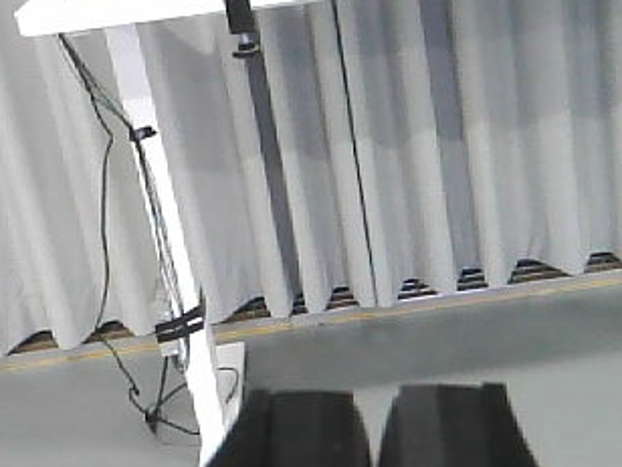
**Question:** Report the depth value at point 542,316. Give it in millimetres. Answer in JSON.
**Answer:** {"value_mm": 2000}

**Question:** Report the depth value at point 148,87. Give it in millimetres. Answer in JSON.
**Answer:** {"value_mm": 1448}

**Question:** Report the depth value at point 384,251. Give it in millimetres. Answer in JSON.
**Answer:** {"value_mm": 2030}

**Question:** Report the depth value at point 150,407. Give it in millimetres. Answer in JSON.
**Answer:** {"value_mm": 1897}

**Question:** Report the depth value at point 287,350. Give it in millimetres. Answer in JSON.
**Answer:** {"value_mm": 2031}

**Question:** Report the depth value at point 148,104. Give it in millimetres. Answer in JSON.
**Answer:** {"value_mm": 1455}

